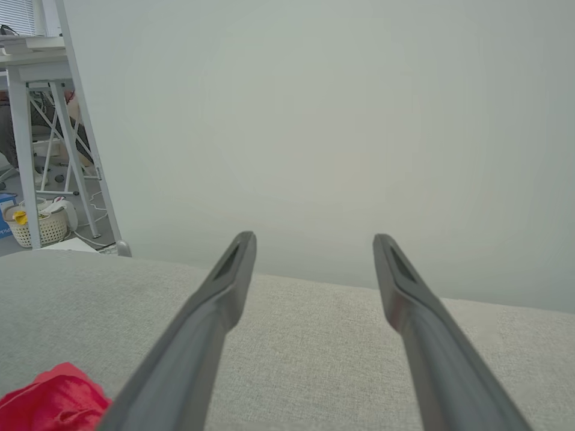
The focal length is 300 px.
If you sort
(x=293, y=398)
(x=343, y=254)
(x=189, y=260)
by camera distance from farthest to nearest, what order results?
(x=189, y=260) > (x=343, y=254) > (x=293, y=398)

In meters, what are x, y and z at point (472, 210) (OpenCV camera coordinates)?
(0.305, -0.009, 0.473)

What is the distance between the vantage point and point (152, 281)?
426mm

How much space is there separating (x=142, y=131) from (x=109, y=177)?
13.5 cm

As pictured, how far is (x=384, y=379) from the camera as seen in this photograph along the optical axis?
0.864ft

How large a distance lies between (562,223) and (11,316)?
0.783 metres

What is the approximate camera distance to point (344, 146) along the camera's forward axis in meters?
0.498

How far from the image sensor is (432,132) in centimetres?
45.2

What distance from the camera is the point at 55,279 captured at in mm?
438

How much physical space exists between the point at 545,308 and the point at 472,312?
26.9 cm

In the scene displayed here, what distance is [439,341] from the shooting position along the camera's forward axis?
0.066 meters

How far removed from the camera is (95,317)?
1.170 feet

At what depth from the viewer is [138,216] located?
66.5cm

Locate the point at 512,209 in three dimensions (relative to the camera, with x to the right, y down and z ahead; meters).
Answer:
(0.364, -0.010, 0.456)

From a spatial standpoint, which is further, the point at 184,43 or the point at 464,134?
the point at 184,43

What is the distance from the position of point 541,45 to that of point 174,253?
748 millimetres

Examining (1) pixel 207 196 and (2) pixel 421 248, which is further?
(1) pixel 207 196

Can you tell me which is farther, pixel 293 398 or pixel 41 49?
pixel 41 49

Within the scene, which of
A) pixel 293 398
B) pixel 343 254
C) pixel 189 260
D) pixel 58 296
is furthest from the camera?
pixel 189 260

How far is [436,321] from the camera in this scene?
7.0cm

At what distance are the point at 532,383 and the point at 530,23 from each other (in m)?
0.448

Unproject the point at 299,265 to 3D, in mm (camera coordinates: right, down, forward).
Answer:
(24, 101, 603)

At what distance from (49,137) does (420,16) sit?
97.23 inches
